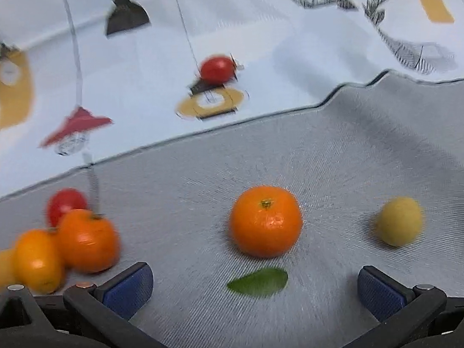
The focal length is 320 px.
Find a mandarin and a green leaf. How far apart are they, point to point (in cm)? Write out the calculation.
Mandarin: pixel (266, 221), depth ≈ 15.7 cm
Green leaf: pixel (257, 281), depth ≈ 15.8 cm
Offset in the image plane ≈ 3.2 cm
Depth offset = 15.8 - 15.7 = 0.1 cm
Distance = sqrt(offset in the image plane^2 + depth offset^2) = sqrt(3.2^2 + 0.1^2) = 3.2 cm
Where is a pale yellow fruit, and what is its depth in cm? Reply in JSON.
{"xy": [399, 221], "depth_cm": 15.6}
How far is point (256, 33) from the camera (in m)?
0.336
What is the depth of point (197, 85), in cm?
29.5
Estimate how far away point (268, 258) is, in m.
0.166
